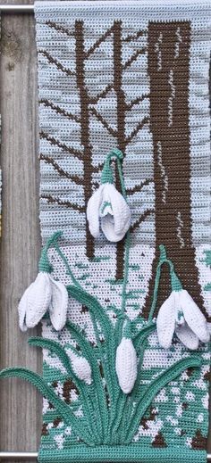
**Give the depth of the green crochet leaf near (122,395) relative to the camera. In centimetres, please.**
Looks like 116.5 cm.

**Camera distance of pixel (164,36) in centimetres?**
I'd say 118.9 cm.

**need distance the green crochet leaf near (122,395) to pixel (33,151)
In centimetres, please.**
It comes to 31.7 cm.

